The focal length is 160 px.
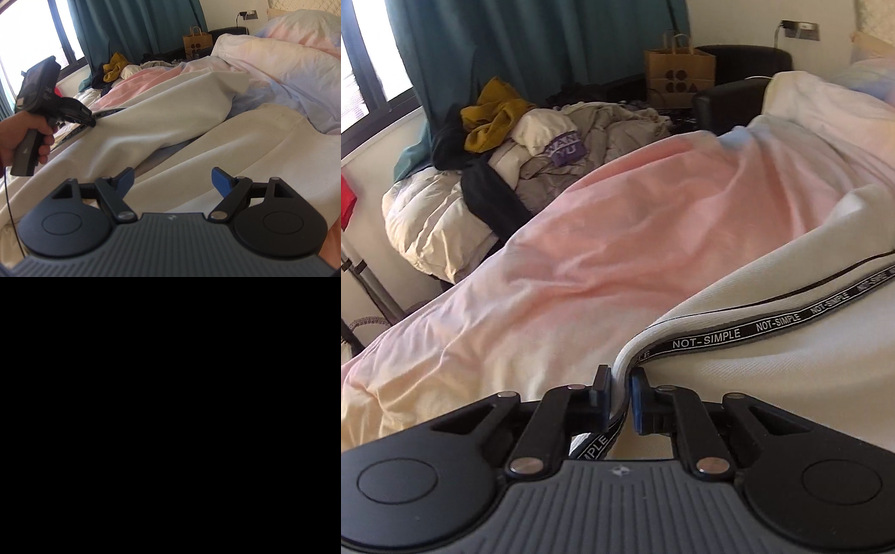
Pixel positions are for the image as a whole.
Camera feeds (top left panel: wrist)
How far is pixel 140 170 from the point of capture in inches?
9.57

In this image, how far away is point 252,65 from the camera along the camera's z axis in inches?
17.79

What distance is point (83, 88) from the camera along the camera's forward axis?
1192mm

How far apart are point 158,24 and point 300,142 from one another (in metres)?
1.737

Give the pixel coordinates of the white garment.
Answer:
(171, 115)

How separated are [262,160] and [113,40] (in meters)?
1.584

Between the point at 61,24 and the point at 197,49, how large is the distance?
60.26 inches

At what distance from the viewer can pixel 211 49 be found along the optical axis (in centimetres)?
96.8

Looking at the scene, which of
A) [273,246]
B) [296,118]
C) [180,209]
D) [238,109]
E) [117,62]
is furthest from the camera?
[117,62]

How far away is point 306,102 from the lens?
0.246 metres

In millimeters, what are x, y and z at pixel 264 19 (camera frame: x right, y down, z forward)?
(801, -986, 951)

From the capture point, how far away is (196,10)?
1.485m

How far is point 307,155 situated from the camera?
16.7 cm

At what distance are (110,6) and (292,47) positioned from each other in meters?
1.594

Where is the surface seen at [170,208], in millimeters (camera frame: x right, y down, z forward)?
(-4, 91, 177)

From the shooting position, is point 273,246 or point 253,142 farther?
point 253,142

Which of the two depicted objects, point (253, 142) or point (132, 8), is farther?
point (132, 8)

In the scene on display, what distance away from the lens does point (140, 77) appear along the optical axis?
51.4cm
